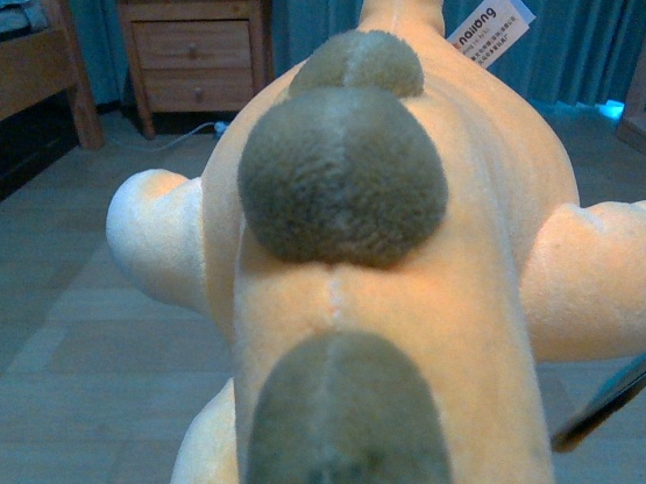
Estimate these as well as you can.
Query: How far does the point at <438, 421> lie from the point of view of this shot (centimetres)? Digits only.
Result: 5.7
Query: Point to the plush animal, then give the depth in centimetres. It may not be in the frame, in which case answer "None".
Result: <421, 246>, 6.4 cm
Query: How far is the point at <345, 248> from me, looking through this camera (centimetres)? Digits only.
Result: 6.0
